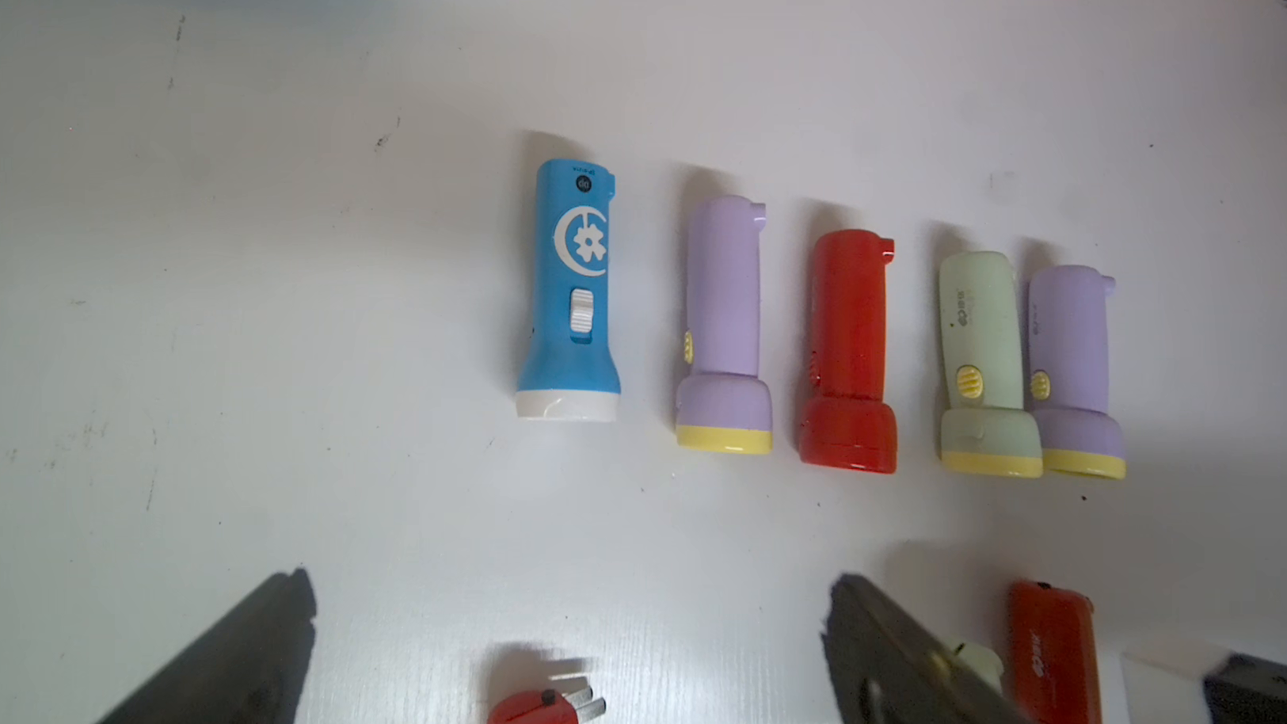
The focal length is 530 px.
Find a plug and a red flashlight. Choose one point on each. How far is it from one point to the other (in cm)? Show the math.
Plug: at (536, 721), depth ≈ 22.9 cm
Red flashlight: at (848, 436), depth ≈ 26.6 cm
Offset in the image plane ≈ 18.8 cm
Depth offset = 26.6 - 22.9 = 3.7 cm
Total distance = sqrt(offset in the image plane^2 + depth offset^2) = sqrt(18.8^2 + 3.7^2) = 19.2 cm
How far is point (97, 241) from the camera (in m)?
0.224
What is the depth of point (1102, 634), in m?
0.340
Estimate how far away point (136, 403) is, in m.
0.220
